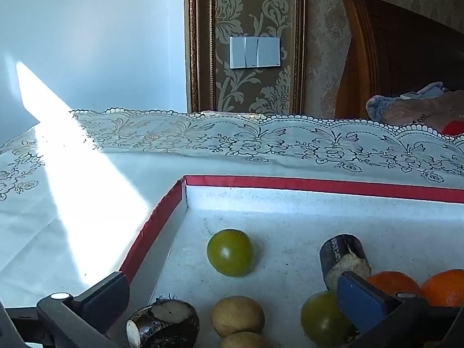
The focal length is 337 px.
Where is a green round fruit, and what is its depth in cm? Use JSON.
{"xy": [229, 253], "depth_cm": 23.0}
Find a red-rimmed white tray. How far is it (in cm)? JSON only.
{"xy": [331, 198], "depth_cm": 30.3}
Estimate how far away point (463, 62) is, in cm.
167.7
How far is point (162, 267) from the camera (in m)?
0.248
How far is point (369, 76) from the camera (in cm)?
107.8
